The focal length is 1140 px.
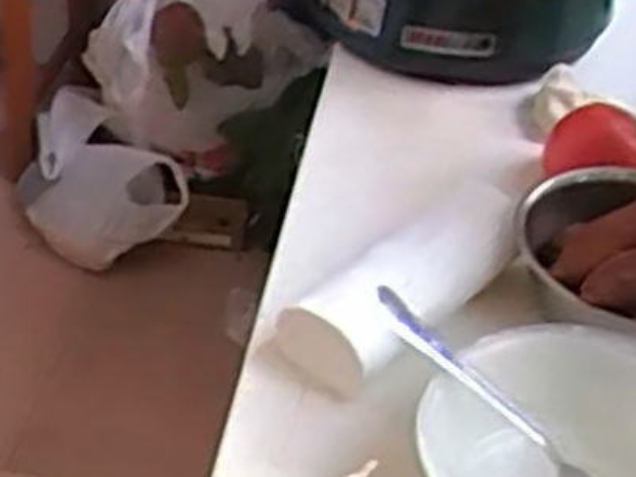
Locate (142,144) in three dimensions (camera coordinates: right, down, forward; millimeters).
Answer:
(-309, -166, 2009)

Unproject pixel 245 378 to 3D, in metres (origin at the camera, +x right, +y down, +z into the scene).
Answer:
(-0.042, 0.082, 0.665)

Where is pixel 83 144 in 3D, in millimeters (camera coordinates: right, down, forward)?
(-414, -167, 2007)

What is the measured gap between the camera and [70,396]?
5.741 feet

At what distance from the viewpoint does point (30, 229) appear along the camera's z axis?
2.023 meters

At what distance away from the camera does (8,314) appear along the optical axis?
192.0 cm

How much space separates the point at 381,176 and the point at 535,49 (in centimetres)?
19.5

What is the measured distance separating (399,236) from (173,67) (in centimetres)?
136.2

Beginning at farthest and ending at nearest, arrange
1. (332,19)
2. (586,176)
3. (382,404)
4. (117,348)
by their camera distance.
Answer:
1. (117,348)
2. (332,19)
3. (586,176)
4. (382,404)

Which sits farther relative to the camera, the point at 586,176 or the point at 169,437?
the point at 169,437

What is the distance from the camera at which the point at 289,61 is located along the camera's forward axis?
2.016 metres

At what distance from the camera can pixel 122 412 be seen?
5.602ft

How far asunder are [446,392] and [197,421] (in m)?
1.152

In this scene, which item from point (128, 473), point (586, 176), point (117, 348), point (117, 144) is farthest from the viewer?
point (117, 144)

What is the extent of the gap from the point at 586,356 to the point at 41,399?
131.2 centimetres

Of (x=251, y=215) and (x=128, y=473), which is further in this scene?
(x=251, y=215)

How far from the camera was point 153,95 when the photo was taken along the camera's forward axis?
2.086 metres

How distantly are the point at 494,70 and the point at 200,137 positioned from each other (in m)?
1.182

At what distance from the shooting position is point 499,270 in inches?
29.13

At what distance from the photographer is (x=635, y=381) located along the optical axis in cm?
58.6

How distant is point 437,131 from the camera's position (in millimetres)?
909

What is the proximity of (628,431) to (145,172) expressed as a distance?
57.76 inches

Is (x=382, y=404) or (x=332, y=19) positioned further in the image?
(x=332, y=19)
